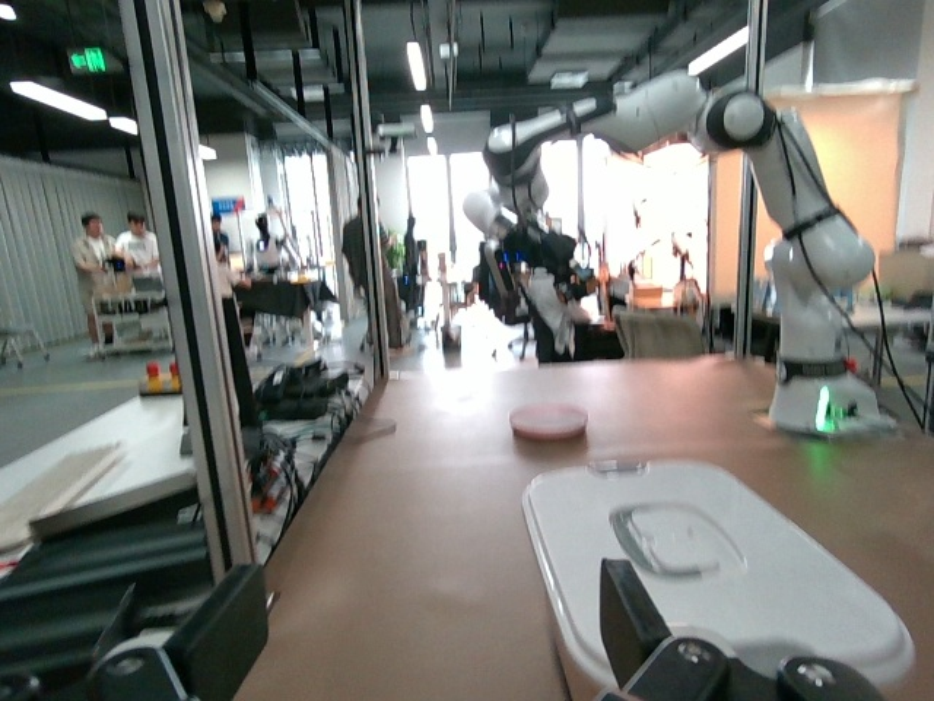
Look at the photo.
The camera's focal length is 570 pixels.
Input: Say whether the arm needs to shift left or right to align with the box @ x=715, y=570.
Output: Hmm, right.
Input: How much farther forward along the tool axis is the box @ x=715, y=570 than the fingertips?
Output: Looks like 27.9 centimeters.
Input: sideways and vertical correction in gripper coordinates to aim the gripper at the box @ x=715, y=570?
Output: You'd move 20.7 centimeters to the right and 13.5 centimeters down.
